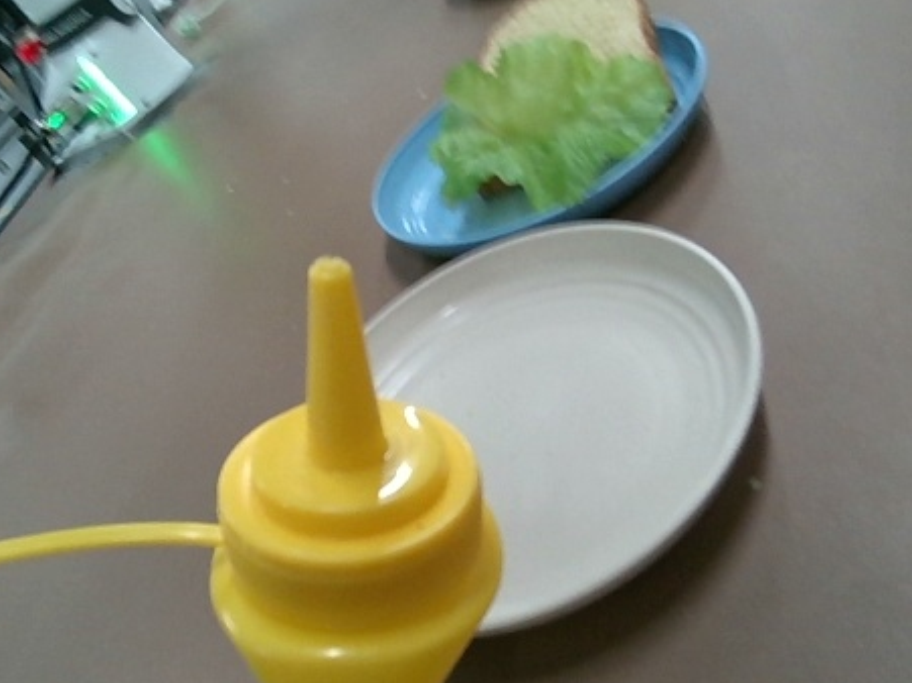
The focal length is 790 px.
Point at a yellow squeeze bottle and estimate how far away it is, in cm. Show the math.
Position in the image: (358, 554)
Endpoints: (224, 529), (478, 623)
Apparent size = sqrt((478 - 224)**2 + (623 - 529)**2) = 271 px
True size ~ 3.9 cm
Depth = focal length * true size / apparent size = 790 * 3.9 / 271 = 11.4 cm
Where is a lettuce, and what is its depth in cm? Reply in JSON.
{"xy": [538, 124], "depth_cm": 41.6}
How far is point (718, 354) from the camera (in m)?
0.281
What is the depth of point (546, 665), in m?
0.248
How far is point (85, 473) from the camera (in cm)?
47.3
